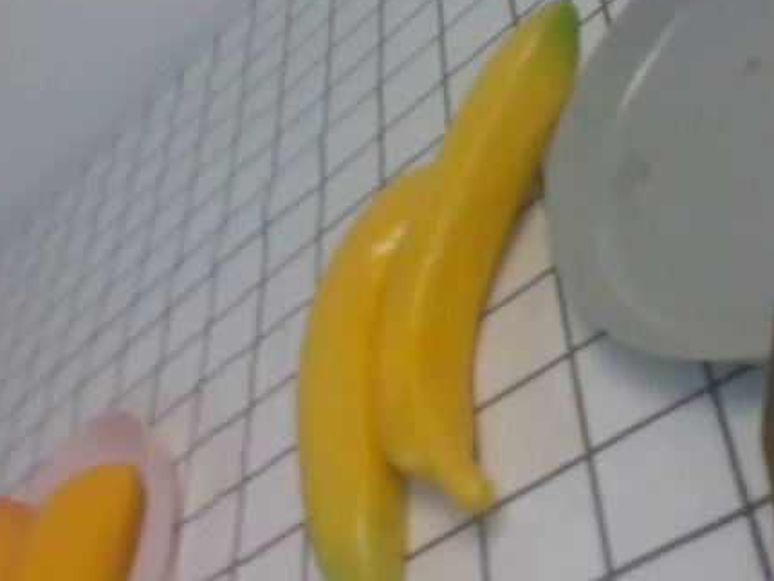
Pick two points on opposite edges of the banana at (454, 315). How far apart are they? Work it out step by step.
True size: about 16.6 cm
Edges: (423, 477), (510, 35)
Size in pixels = sqrt((510 - 423)^2 + (477 - 35)^2) = 450 px
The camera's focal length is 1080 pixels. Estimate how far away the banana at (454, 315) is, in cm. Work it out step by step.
Depth = focal length * true size / size in pixels = 1080 * 16.6 / 450 = 39.8 cm
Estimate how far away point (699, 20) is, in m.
0.401
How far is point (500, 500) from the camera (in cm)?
35.1
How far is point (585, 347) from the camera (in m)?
0.359
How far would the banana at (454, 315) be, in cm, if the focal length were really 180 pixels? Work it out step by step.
Depth = focal length * true size / size in pixels = 180 * 16.6 / 450 = 6.6 cm
